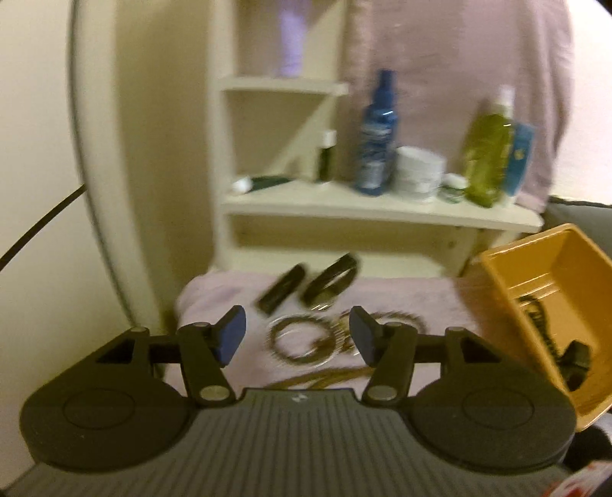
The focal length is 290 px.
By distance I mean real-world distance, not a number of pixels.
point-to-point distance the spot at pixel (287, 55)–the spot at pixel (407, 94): 155 millimeters
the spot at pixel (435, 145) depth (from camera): 331 millimeters
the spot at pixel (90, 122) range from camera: 258 millimeters
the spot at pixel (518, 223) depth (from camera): 315 millimeters
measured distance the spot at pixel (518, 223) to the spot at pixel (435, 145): 164 millimeters
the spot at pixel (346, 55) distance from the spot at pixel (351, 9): 62 millimeters
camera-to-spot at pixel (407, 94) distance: 294 millimeters
